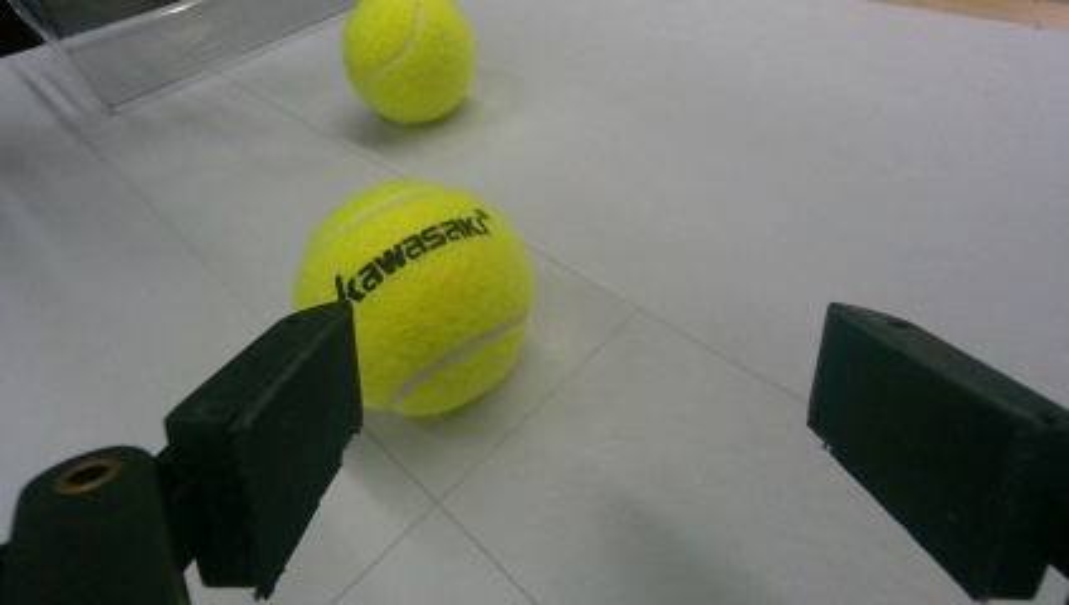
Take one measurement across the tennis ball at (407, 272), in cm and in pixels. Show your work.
True size ≈ 6.3 cm
Opposite edges: (356, 198), (488, 388)
Size in pixels = √((488 - 356)² + (388 - 198)²) = 231 px
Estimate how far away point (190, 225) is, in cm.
25.8
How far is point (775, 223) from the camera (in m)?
0.217
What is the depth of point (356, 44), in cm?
26.0
